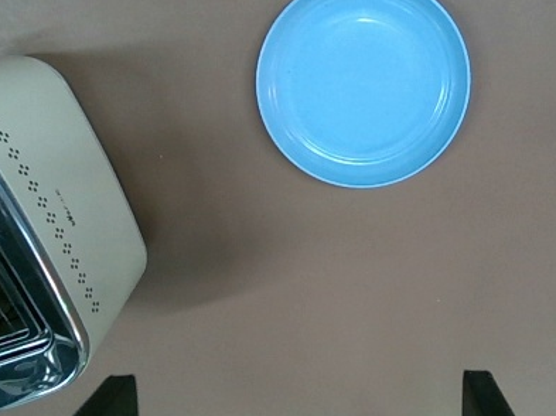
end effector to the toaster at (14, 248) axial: 20.9 cm
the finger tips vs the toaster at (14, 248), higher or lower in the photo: Lower
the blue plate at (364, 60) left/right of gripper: Right
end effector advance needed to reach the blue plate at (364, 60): 36.5 cm
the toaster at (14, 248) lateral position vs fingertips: Left by 21.2 cm
